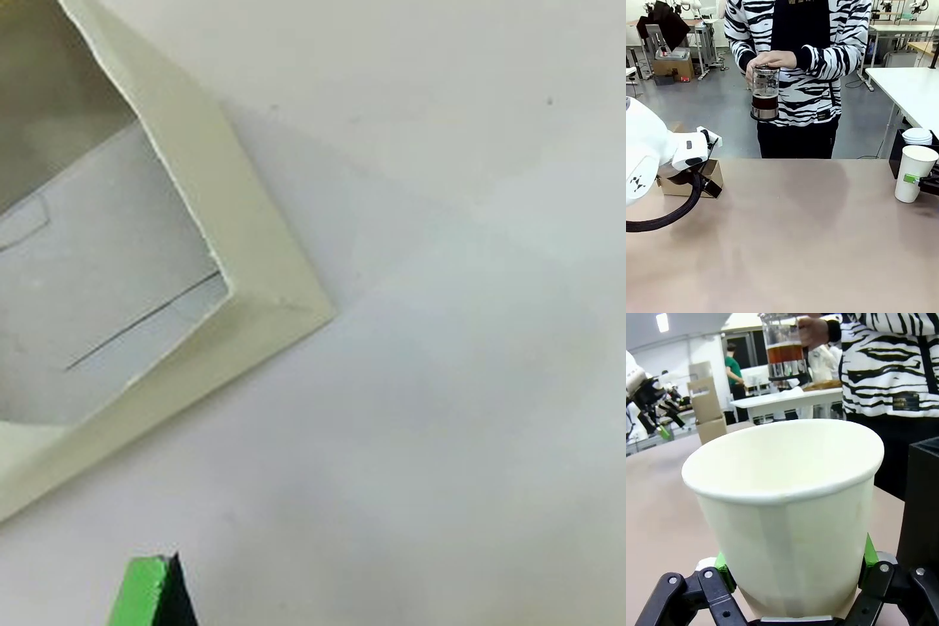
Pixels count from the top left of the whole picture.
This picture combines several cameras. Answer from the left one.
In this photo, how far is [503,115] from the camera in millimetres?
240

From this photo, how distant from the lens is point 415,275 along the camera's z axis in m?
0.242

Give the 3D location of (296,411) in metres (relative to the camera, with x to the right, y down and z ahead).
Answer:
(-0.005, 0.028, 0.246)

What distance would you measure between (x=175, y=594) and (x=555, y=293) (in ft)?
0.477

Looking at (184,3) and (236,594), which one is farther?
(184,3)

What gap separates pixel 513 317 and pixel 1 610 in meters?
0.189

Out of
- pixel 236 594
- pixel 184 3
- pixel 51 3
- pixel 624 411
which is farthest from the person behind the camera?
pixel 184 3

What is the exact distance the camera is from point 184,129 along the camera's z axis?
195 mm

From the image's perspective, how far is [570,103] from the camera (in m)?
0.236

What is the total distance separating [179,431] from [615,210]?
0.466ft

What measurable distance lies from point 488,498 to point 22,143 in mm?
168

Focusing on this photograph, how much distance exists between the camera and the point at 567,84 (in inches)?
9.32

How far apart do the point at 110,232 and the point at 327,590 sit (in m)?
0.127

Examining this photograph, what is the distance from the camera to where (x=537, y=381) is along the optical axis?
0.232 m

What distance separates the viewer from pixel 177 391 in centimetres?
21.4

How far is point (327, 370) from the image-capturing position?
0.245 m

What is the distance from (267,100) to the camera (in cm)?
25.7

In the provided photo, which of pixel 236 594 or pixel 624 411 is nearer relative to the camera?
pixel 624 411

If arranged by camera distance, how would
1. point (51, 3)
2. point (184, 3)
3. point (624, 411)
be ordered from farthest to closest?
point (184, 3), point (624, 411), point (51, 3)

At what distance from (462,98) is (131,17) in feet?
0.370

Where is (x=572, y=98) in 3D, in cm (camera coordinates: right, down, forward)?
(7.4, -6.2, 23.6)

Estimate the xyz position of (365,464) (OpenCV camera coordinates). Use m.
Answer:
(0.014, 0.043, 0.240)
